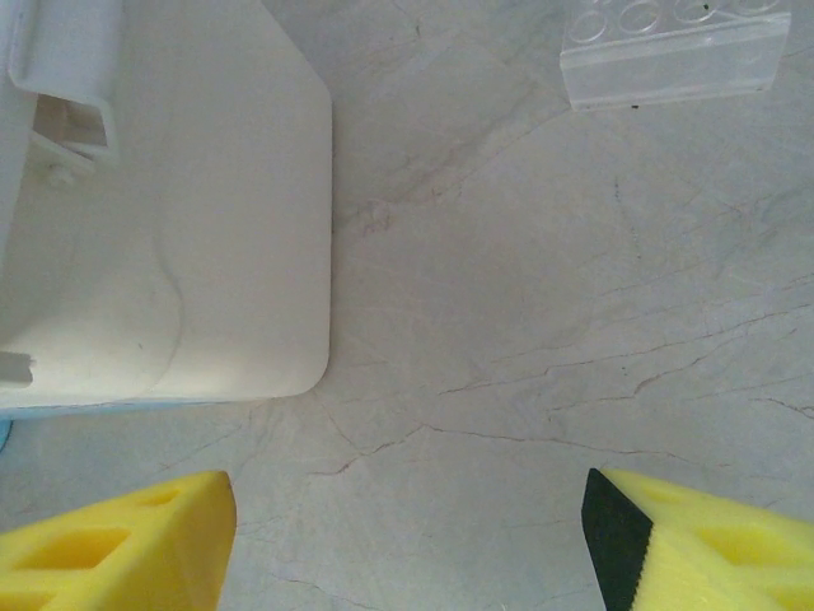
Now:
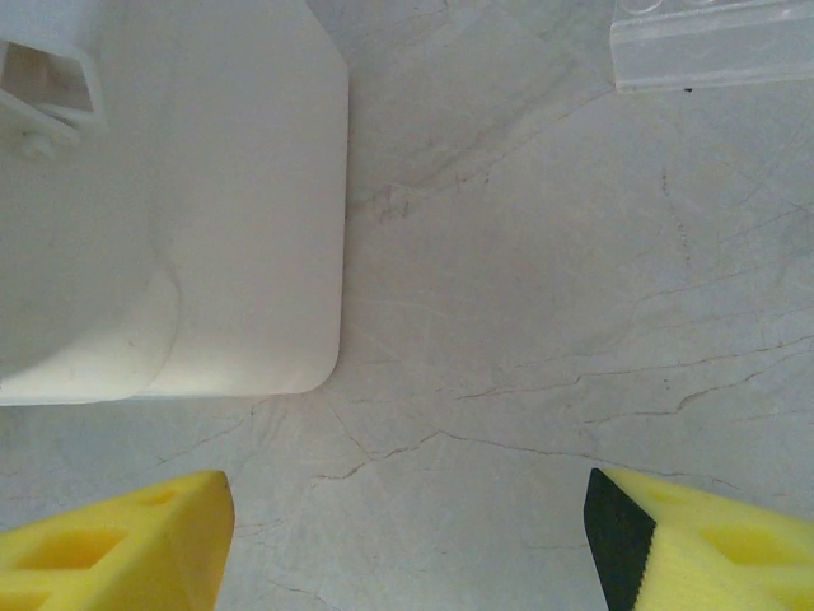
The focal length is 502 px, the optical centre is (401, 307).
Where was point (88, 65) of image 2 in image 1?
[105, 109]
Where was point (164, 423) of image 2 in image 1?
[167, 431]
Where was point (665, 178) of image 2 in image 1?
[618, 186]
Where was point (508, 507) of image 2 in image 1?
[487, 491]
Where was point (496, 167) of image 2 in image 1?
[468, 181]
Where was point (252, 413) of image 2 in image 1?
[250, 417]
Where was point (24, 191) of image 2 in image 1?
[50, 214]
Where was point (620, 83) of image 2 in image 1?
[574, 102]
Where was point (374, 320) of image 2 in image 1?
[361, 325]
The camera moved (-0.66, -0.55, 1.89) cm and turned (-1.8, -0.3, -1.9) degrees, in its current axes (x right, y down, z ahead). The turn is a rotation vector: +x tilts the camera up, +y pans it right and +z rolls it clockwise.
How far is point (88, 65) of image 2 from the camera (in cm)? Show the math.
In image 1: (105, 109)
Lens distortion: small
With the camera's turn undone = (105, 109) rotated by (1.8, 0.3, 1.9) degrees = (112, 81)
Disparity in x = 112 - 88 = 24 px
Pixels from centre = 112 - 401 = -289 px
Depth = (focal length * move right - pixels from centre * move ahead) / disparity = (502 * (-0.66) - (-289) * 1.89) / 24 = (-331.32 - (-546.21)) / 24 = 214.89 / 24 = 9.0 cm
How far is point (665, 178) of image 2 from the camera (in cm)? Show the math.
In image 1: (618, 186)
Lens distortion: small
With the camera's turn undone = (618, 186) rotated by (1.8, 0.3, 1.9) degrees = (627, 176)
Disparity in x = 627 - 665 = -38 px
Pixels from centre = 627 - 401 = 226 px
Depth = (focal length * move right - pixels from centre * move ahead) / disparity = (502 * (-0.66) - 226 * 1.89) / (-38) = (-331.32 - 427.14) / (-38) = -758.46 / (-38) = 20.0 cm
